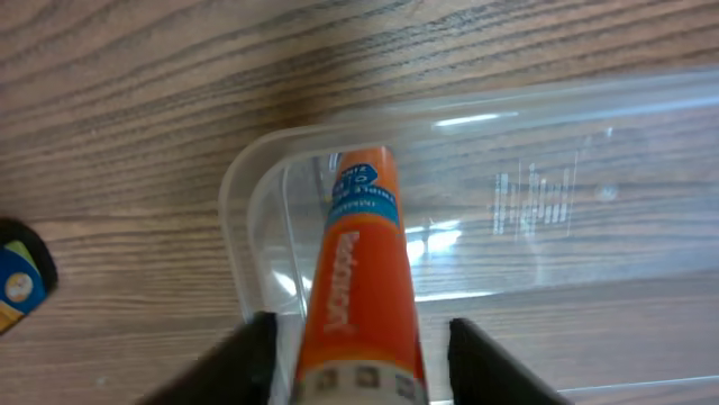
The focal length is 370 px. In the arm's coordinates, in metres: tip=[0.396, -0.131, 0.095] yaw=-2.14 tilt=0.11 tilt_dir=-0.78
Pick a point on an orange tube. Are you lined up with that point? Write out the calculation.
Orange tube: at (360, 260)
Where the gripper would land: (354, 200)
Error right in the picture ≈ 0.000 m
Error up in the picture ≈ 0.020 m (measured in the arm's xy plane; from this camera angle, the point appears below the landing spot)
Picture right, in the arm's axes = (cos(yaw), sin(yaw)) = (cos(-2.14), sin(-2.14)) = (-0.539, -0.842)
Picture up, in the arm's axes = (-sin(yaw), cos(yaw)) = (0.842, -0.539)
Move = error right * picture right + error up * picture up = 0.000 * (-0.539, -0.842) + 0.020 * (0.842, -0.539) = (0.017, -0.011) m
Goal = tip + move = (0.396, -0.131) + (0.017, -0.011) = (0.413, -0.142) m
Distance to move = sqrt(0.017^2 + (-0.011)^2) = 0.02025 m
Lined up (within 0.02 m)? 0.02025 >= 0.02, so no
